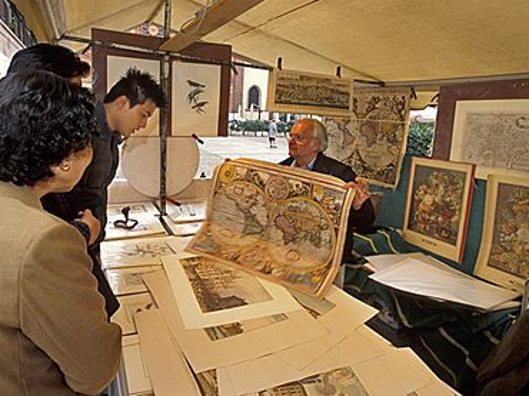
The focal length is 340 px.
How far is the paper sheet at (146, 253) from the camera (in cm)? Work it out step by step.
Edges: (101, 254), (185, 248)
True span: about 37.0 cm
Span in the image = sqrt((185 - 101)^2 + (254 - 248)^2) = 84 px
Distance from the camera = focal length * true span / span in the image = 340 * 37.0 / 84 = 149.8 cm
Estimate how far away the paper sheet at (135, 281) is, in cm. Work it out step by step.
Edges: (105, 272), (160, 268)
True span: about 19.5 cm
Span in the image = sqrt((160 - 105)^2 + (272 - 268)^2) = 55 px
Distance from the camera = focal length * true span / span in the image = 340 * 19.5 / 55 = 120.5 cm
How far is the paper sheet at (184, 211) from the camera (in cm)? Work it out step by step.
Edges: (166, 212), (205, 210)
True span: about 25.4 cm
Span in the image = sqrt((205 - 166)^2 + (212 - 210)^2) = 39 px
Distance from the camera = focal length * true span / span in the image = 340 * 25.4 / 39 = 221.4 cm
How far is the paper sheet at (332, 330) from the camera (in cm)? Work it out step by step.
Edges: (350, 295), (297, 367)
True span: about 25.0 cm
Span in the image = sqrt((350 - 297)^2 + (367 - 295)^2) = 89 px
Distance from the camera = focal length * true span / span in the image = 340 * 25.0 / 89 = 95.5 cm
